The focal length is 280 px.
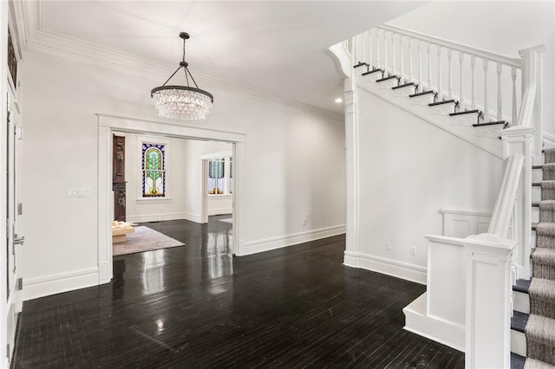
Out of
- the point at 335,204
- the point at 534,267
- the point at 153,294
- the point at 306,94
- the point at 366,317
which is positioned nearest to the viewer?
the point at 534,267

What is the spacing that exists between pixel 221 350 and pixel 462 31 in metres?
5.71

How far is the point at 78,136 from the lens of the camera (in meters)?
3.48

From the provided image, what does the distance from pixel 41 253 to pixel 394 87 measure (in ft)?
16.3

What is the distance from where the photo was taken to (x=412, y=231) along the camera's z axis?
152 inches

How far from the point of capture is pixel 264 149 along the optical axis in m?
5.38

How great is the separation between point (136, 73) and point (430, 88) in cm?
408

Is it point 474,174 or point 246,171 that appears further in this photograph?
point 246,171

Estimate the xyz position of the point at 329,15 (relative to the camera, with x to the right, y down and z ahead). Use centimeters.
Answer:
(53, -175, 287)

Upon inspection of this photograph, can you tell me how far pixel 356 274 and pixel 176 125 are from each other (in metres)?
3.52

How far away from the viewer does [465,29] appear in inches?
179

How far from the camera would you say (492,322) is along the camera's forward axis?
64.0 inches

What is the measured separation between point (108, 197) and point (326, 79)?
371 centimetres

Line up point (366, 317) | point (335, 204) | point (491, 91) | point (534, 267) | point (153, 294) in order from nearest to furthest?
point (534, 267), point (366, 317), point (153, 294), point (491, 91), point (335, 204)

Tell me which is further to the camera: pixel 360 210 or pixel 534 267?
pixel 360 210

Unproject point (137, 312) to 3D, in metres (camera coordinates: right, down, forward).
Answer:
(-1.46, 1.33, 2.89)

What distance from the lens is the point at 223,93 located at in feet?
15.6

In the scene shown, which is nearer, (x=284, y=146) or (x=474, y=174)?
(x=474, y=174)

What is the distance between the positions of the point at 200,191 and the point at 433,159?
269 inches

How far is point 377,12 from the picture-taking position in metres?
2.81

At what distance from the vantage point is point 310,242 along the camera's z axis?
612 cm

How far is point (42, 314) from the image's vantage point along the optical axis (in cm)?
283

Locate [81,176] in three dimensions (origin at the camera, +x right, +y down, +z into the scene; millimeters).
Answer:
(-2467, -104, 3508)
